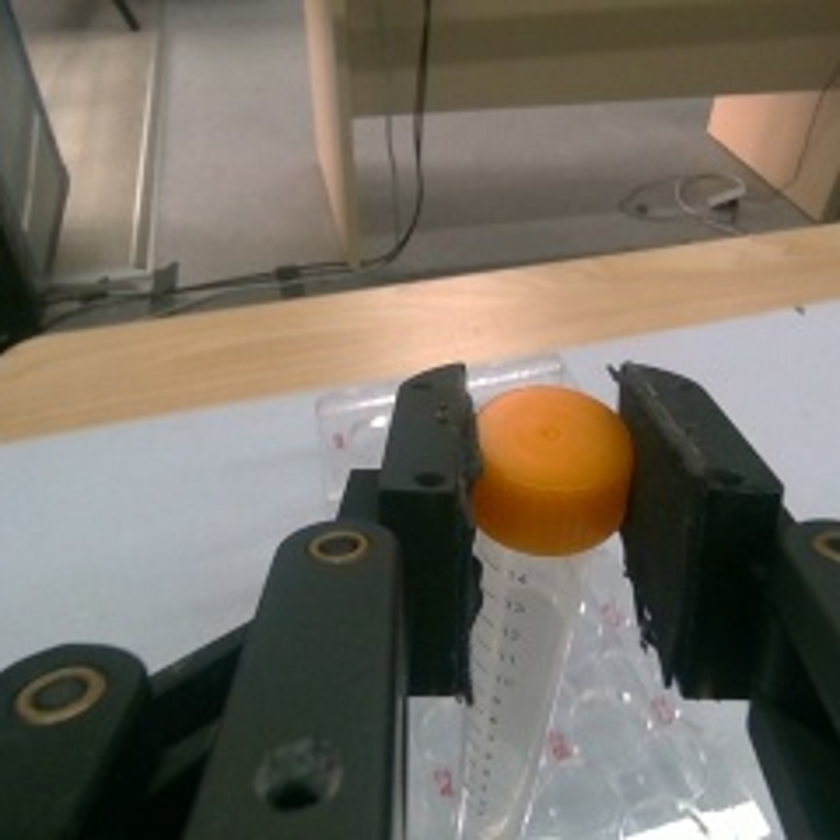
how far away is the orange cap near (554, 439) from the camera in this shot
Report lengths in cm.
9.6
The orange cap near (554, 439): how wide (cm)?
1.8
